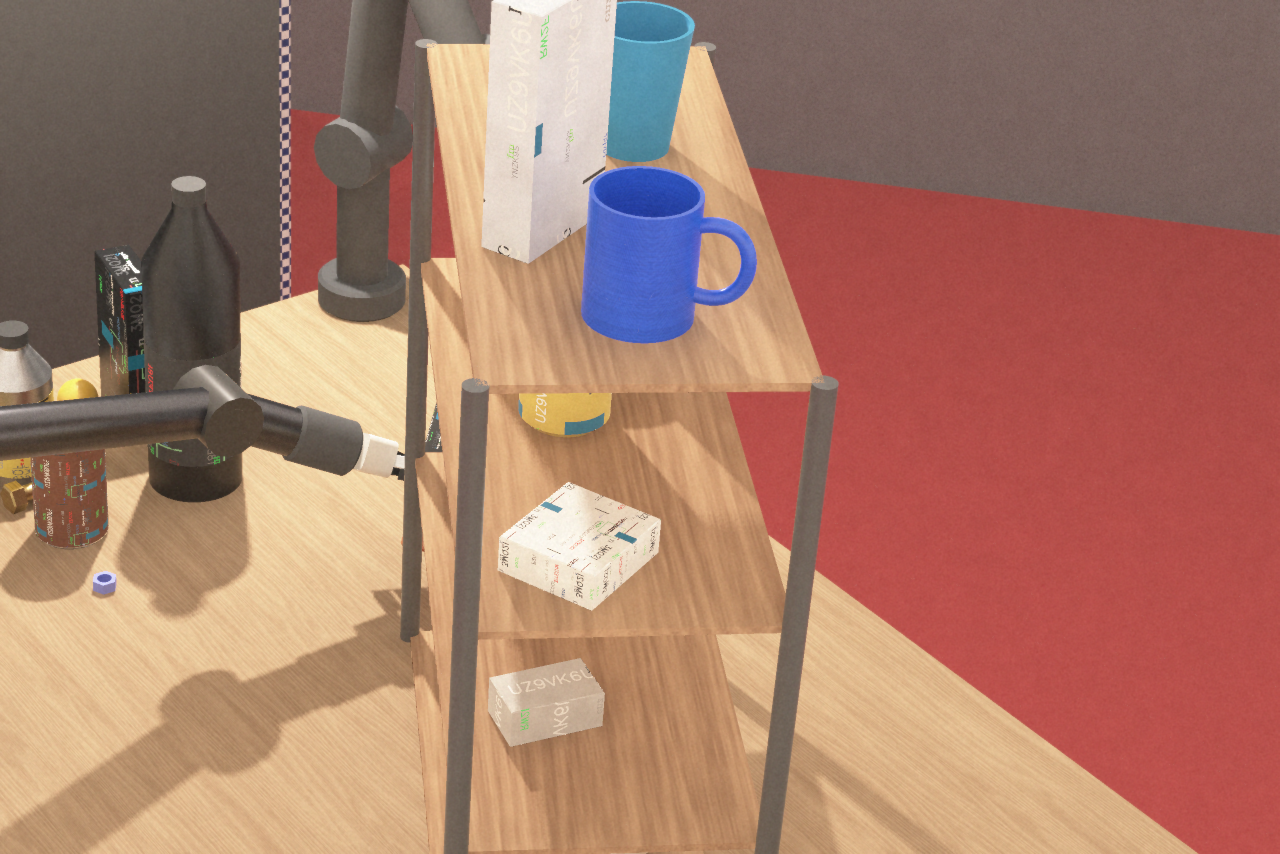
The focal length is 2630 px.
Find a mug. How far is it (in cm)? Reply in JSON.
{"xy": [651, 255], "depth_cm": 161.8}
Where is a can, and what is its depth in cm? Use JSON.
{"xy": [70, 498], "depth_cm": 235.3}
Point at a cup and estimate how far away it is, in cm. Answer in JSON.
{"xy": [646, 78], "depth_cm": 182.3}
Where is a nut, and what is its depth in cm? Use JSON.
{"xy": [104, 582], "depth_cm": 233.1}
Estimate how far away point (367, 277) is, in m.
2.758
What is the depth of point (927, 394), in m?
4.337
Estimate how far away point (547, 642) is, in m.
1.999
